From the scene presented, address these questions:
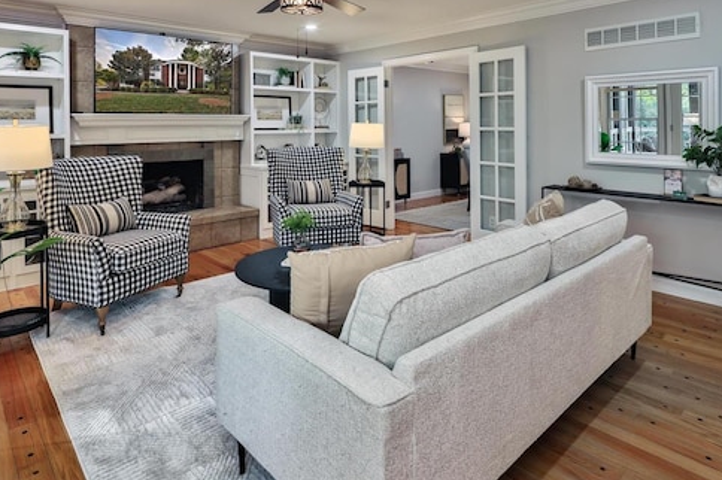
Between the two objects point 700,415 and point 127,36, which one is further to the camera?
point 127,36

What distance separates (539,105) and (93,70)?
438cm

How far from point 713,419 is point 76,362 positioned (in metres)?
3.29

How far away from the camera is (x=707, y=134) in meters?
3.72

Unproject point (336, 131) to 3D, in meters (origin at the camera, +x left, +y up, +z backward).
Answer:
(0.35, 1.53, -7.04)

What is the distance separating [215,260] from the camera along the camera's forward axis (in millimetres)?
5116

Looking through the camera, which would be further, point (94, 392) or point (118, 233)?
point (118, 233)

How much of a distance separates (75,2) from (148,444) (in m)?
4.13

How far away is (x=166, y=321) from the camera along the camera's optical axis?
3.47 meters

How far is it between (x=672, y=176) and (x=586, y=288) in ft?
8.08

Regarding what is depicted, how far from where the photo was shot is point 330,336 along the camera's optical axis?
1.59m

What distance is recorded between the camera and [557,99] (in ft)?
15.3

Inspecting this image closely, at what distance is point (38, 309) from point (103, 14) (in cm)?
312

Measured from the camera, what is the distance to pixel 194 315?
3.58 metres

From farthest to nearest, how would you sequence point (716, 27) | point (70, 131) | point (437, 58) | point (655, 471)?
1. point (437, 58)
2. point (70, 131)
3. point (716, 27)
4. point (655, 471)

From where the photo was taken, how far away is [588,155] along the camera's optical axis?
4492 mm

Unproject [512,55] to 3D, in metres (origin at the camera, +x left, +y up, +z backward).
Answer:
(-1.47, 1.80, -4.88)

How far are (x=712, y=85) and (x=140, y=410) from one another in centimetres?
434

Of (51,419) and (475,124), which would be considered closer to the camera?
(51,419)

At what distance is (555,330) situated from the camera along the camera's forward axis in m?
1.96

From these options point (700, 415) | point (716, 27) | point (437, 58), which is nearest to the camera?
point (700, 415)

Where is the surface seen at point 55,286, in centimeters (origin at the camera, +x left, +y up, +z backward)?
(209, -32, -339)

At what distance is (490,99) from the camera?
5204 mm
